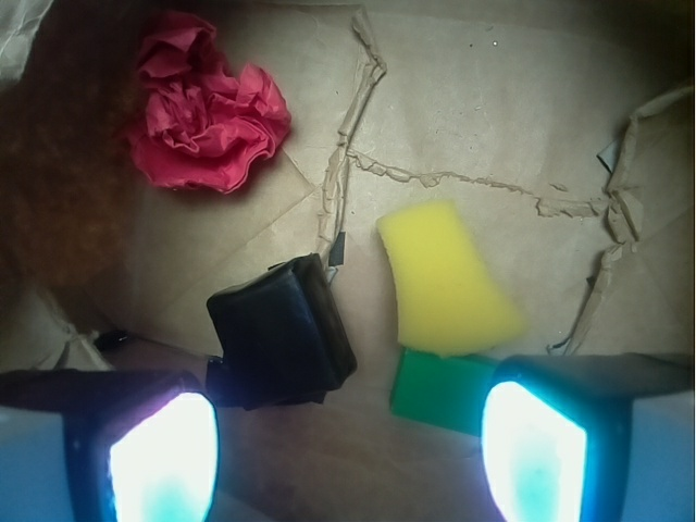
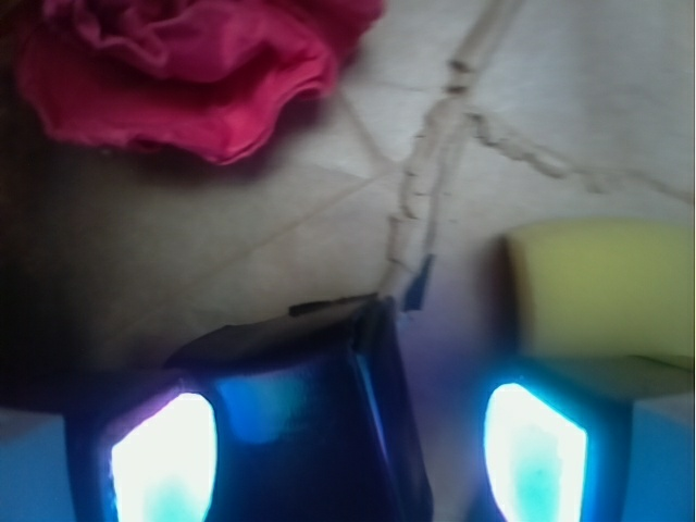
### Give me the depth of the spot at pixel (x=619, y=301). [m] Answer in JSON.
{"value_m": 0.080}

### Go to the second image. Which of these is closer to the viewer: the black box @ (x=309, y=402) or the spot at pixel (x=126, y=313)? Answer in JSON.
{"value": "black box @ (x=309, y=402)"}

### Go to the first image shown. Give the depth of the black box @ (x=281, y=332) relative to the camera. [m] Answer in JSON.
{"value_m": 0.127}

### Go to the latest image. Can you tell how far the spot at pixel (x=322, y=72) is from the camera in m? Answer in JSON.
{"value_m": 0.063}

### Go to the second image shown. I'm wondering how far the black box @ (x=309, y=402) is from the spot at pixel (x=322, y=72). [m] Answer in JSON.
{"value_m": 0.059}

